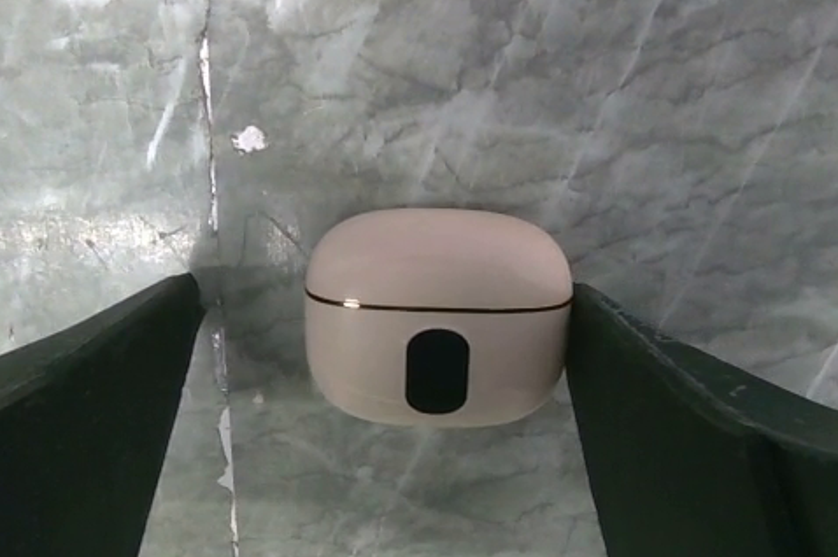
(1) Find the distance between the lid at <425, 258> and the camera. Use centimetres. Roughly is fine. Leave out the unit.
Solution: 13
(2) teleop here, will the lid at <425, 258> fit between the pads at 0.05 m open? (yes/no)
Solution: yes
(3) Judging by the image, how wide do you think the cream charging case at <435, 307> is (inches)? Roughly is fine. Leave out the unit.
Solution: 2
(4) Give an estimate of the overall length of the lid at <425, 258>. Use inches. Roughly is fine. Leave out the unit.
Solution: 2
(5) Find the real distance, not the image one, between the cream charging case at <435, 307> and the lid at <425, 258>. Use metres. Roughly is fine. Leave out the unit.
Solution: 0.01
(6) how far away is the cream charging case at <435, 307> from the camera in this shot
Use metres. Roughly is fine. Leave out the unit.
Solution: 0.13
